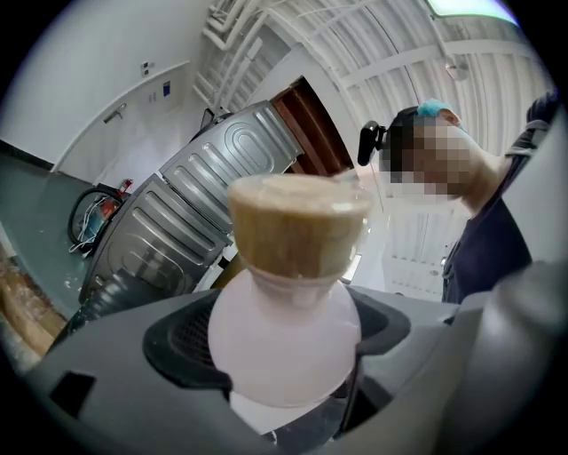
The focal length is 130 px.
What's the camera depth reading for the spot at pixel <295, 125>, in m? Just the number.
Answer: 1.38
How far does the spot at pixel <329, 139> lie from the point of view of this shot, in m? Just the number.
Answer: 1.40
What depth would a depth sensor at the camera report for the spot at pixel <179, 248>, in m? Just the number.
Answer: 0.53
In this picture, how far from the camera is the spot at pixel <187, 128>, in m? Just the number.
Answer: 1.87
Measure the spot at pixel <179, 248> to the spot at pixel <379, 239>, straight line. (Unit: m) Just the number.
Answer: 2.29
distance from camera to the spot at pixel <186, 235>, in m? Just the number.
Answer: 0.55
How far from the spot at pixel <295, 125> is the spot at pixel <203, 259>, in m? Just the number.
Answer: 1.66
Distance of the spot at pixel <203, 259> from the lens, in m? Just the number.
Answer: 0.61
